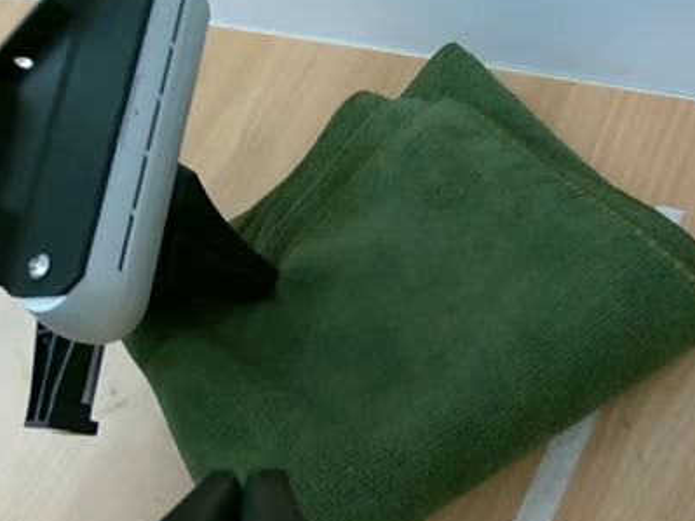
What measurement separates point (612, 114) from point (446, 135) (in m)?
0.083

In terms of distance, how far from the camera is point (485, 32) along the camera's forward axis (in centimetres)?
34.1

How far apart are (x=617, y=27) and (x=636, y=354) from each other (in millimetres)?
150

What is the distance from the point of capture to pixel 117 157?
0.614 feet

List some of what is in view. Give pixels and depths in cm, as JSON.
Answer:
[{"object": "towel", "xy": [474, 312], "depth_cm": 25.0}]

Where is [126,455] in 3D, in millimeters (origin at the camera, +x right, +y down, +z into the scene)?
(-103, 91, 306)

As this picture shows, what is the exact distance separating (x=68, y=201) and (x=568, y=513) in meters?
0.197

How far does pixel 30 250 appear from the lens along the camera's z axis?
18.6 centimetres

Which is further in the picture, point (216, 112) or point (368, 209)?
point (216, 112)

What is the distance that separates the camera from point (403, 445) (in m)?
0.236

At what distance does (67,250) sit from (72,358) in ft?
0.245

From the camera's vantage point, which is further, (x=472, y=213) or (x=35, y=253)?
(x=472, y=213)

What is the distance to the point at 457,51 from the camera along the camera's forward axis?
336mm

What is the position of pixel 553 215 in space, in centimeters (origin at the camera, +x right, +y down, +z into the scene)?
(7.7, -1.7, 25.7)

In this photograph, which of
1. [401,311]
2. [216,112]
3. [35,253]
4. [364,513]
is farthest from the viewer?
[216,112]

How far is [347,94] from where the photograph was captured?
378 millimetres

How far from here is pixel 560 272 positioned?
24.3 centimetres

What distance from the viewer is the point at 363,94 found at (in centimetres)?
33.9
